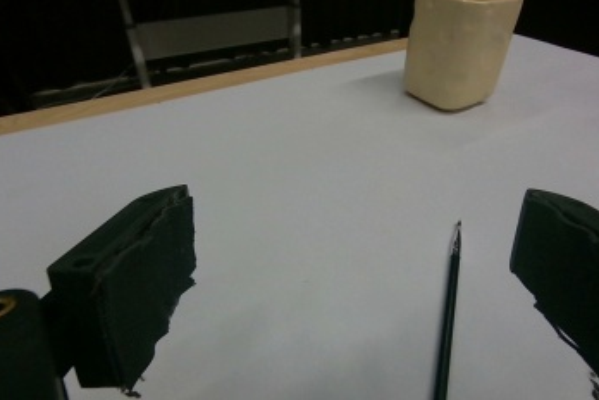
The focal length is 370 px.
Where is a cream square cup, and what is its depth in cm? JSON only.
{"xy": [467, 16], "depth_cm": 33.8}
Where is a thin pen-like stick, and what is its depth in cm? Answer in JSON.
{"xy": [451, 292], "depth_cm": 21.3}
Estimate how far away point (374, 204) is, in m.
0.279
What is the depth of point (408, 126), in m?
0.375
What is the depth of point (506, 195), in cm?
29.2
